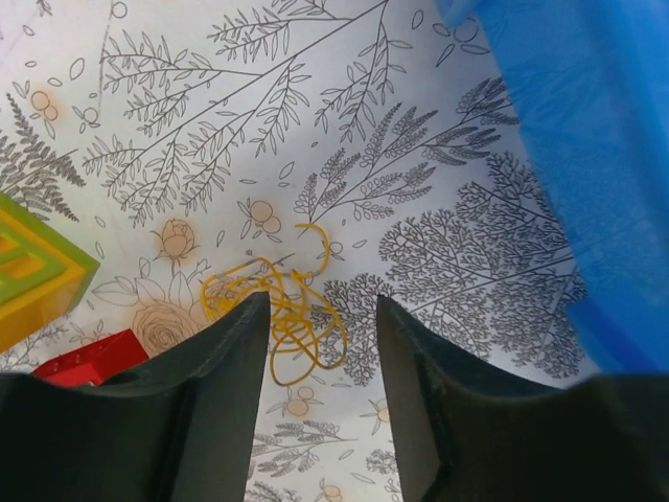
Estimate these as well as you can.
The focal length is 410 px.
closer to camera: pixel 271,280 or pixel 564,207?
Pixel 564,207.
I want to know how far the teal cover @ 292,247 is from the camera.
I'd need a view that shows the teal cover, and this one doesn't.
